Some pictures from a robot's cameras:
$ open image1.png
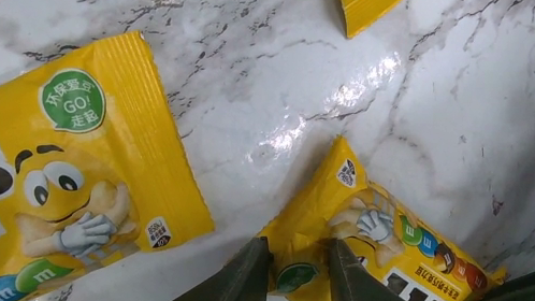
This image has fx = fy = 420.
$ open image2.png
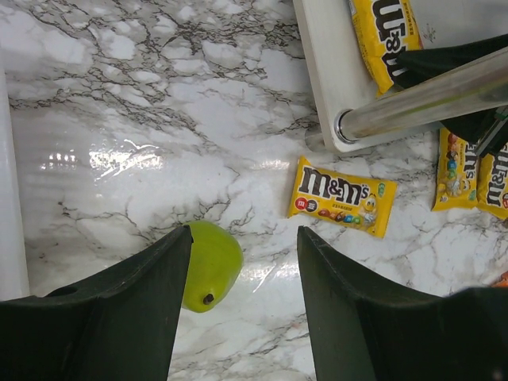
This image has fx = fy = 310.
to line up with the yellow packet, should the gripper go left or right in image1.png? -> left
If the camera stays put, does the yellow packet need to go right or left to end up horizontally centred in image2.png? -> left
